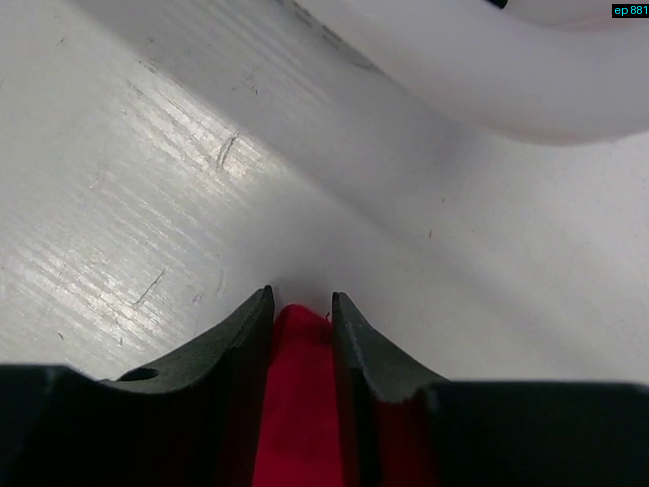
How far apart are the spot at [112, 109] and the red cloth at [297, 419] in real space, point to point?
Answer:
The distance is about 12.9cm.
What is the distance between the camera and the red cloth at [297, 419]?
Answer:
15.8cm.
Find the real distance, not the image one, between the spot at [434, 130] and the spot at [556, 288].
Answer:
My estimate is 8.2cm.
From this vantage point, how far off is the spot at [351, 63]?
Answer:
The depth is 15.1cm.
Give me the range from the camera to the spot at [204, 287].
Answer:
14.9cm or so.
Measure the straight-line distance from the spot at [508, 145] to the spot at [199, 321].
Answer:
Around 13.5cm.
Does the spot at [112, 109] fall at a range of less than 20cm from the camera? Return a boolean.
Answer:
true
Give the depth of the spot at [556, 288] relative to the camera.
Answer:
That's 17.1cm.
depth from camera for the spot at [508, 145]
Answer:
Its depth is about 16.3cm.
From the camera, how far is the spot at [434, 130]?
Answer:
It's roughly 15.8cm from the lens.
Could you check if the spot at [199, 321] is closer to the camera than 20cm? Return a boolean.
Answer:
true
